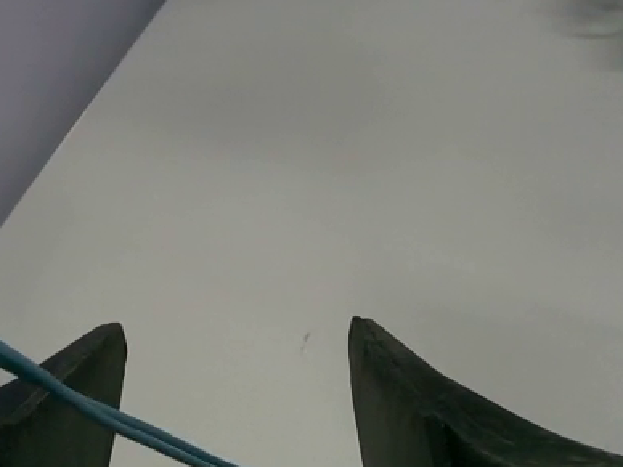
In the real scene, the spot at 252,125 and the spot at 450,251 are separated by 22 cm, point to point.
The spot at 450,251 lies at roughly 37 cm from the camera.
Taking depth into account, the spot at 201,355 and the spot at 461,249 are 18 cm apart.
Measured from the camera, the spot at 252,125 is 53 cm away.
